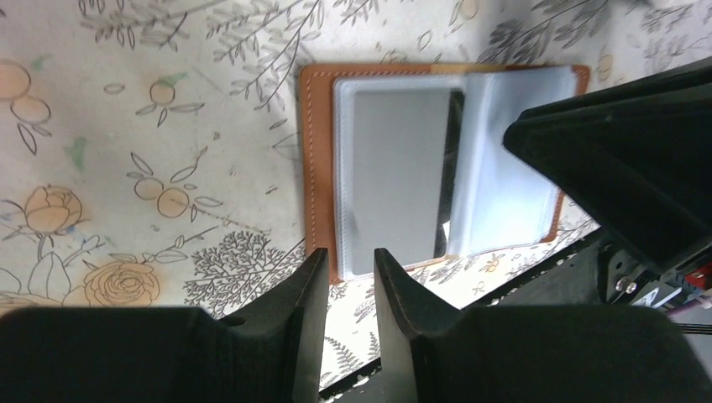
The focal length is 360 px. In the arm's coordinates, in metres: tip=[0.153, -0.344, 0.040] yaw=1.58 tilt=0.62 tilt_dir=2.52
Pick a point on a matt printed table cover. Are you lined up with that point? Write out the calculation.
Matt printed table cover: pixel (168, 101)
Going straight down, the gripper lands at: (335, 230)
Offset right in the picture ~ -0.059 m
Offset up in the picture ~ 0.060 m
Picture right, in the arm's axes = (cos(yaw), sin(yaw)) = (cos(1.58), sin(1.58)) = (-0.009, 1.000)
Picture up, in the arm's axes = (-sin(yaw), cos(yaw)) = (-1.000, -0.009)
Move = offset right * picture right + offset up * picture up = -0.059 * (-0.009, 1.000) + 0.060 * (-1.000, -0.009) = (-0.059, -0.060) m
Target = tip + move = (0.153, -0.344) + (-0.059, -0.060) = (0.094, -0.404) m
Length of the move = sqrt((-0.059)**2 + (-0.060)**2) = 0.084 m
Lined up (within 0.02 m)? 0.084 >= 0.02, so no
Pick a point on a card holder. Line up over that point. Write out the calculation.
Card holder: pixel (317, 168)
Going straight down, the gripper lands at: (335, 230)
Offset right in the picture ~ -0.006 m
Offset up in the picture ~ 0.030 m
Picture right, in the arm's axes = (cos(yaw), sin(yaw)) = (cos(1.58), sin(1.58)) = (-0.009, 1.000)
Picture up, in the arm's axes = (-sin(yaw), cos(yaw)) = (-1.000, -0.009)
Move = offset right * picture right + offset up * picture up = -0.006 * (-0.009, 1.000) + 0.030 * (-1.000, -0.009) = (-0.030, -0.006) m
Target = tip + move = (0.153, -0.344) + (-0.030, -0.006) = (0.123, -0.350) m
Length of the move = sqrt((-0.030)**2 + (-0.006)**2) = 0.031 m
Lined up before moving (within 0.02 m)? 0.031 >= 0.02, so no
